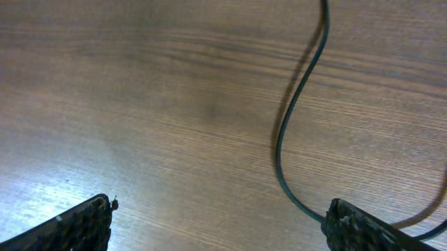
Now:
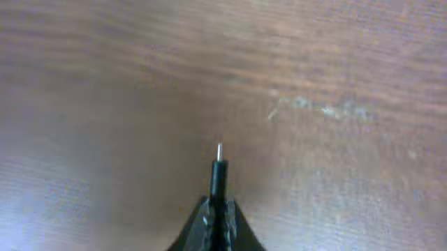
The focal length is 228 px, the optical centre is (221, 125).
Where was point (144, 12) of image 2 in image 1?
out of view
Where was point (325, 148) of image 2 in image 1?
out of view
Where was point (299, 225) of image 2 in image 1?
out of view
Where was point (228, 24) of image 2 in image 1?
out of view
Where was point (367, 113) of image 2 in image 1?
out of view
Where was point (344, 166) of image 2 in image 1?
out of view
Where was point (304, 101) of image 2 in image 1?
out of view
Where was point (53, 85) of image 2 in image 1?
out of view
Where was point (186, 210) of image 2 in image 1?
out of view
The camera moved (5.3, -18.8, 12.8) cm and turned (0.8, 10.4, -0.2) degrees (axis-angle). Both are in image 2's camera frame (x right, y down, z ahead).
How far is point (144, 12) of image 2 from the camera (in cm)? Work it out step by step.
Match in image 1: out of view, so can't triangulate
Depth by eye: about 13.2 cm
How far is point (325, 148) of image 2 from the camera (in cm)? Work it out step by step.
Match in image 1: out of view, so can't triangulate
Depth by eye: about 11.9 cm
